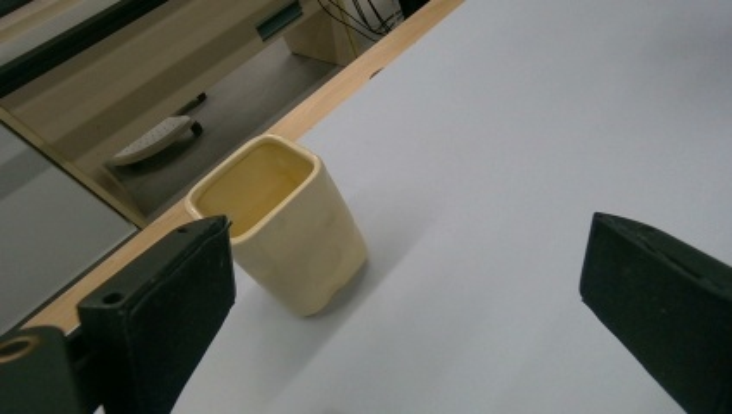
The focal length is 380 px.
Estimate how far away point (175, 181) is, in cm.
161.2
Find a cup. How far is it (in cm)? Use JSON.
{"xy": [277, 225], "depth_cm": 22.0}
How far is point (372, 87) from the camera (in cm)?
48.1
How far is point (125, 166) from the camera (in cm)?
183.3
